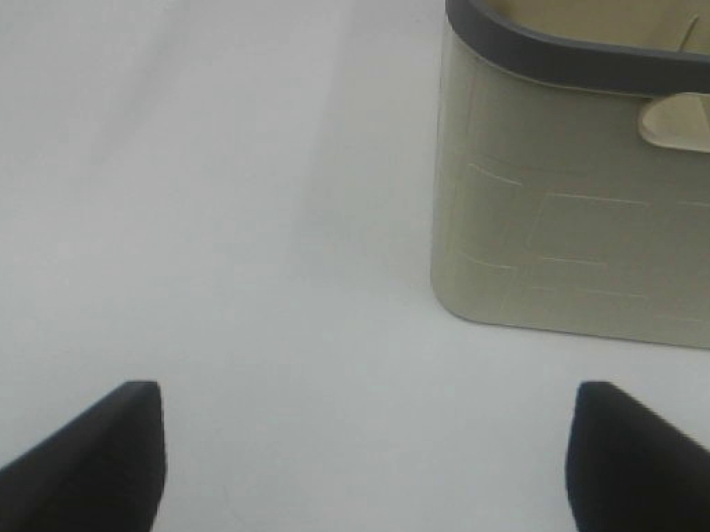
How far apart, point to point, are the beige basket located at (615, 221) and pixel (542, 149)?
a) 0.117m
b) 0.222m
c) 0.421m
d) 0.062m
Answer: d) 0.062m
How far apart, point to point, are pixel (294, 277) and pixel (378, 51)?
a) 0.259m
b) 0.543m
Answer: a) 0.259m
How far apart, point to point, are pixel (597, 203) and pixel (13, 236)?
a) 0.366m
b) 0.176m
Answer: a) 0.366m
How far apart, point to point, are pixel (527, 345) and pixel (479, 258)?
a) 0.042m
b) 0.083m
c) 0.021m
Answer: b) 0.083m
